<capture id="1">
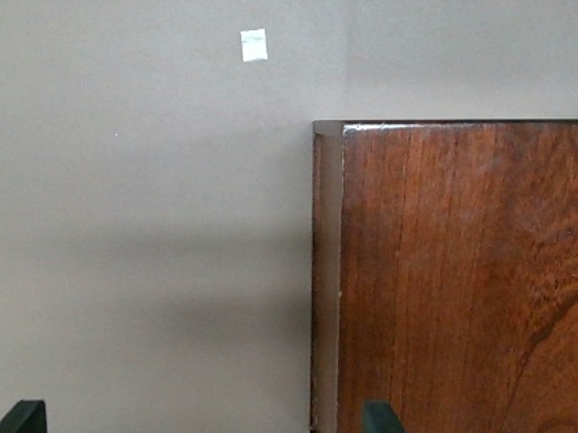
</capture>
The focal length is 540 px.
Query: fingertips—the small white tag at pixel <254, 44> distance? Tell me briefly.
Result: Roughly 43.1 cm.
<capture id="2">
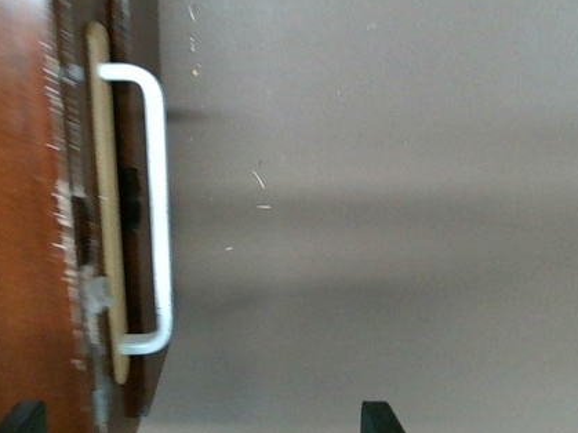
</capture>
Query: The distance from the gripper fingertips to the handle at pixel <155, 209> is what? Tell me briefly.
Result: Roughly 14.8 cm.
